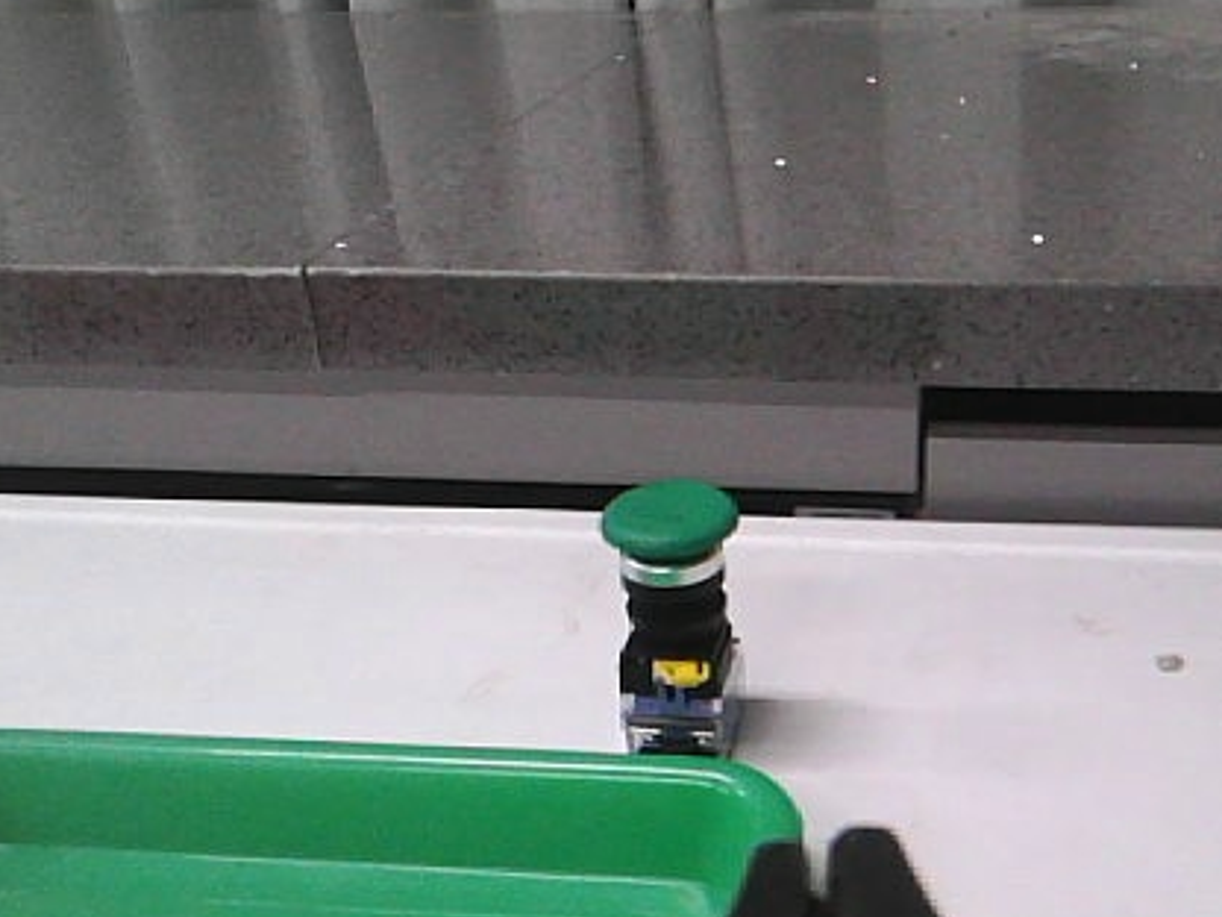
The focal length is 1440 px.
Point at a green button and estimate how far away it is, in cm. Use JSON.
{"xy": [665, 524], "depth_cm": 39.0}
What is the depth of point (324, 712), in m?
0.450
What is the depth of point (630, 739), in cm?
41.7
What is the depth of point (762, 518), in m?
0.554
